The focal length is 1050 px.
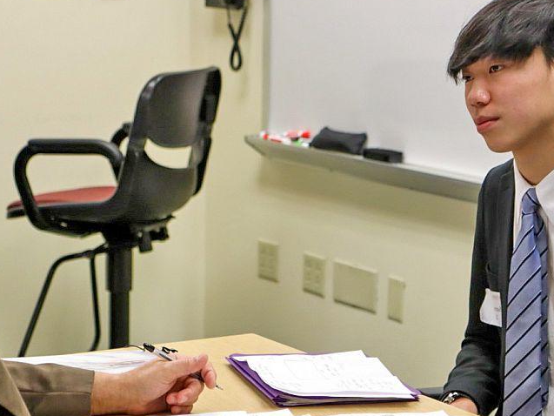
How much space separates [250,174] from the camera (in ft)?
12.5

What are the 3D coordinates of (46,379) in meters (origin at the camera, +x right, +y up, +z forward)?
(-0.33, -0.24, 1.49)

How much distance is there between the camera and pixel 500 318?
73.6 inches

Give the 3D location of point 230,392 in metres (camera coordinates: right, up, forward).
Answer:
(-0.07, -0.28, 1.62)

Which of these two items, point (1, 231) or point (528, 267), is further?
point (1, 231)

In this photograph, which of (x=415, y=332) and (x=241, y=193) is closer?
(x=415, y=332)

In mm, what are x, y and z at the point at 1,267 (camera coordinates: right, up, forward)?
(-966, -209, 3690)

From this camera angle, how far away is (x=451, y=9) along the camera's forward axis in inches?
114

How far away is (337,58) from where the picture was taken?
10.9 ft

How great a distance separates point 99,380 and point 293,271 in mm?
2190

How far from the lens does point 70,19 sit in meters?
3.67

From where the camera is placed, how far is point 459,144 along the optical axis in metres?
2.93

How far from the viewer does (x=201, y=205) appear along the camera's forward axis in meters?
4.09

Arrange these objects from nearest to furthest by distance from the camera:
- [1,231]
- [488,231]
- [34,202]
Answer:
1. [488,231]
2. [34,202]
3. [1,231]

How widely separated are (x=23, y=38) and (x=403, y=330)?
63.2 inches

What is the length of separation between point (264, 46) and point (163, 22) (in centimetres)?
49

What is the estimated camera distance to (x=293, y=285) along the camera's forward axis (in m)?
3.69

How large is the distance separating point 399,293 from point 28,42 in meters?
1.52

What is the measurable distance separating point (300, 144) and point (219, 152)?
58cm

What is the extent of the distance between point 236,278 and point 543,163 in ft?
7.62

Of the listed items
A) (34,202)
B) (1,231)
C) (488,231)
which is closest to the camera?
(488,231)

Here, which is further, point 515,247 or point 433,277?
point 433,277

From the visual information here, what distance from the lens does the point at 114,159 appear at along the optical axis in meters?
2.99
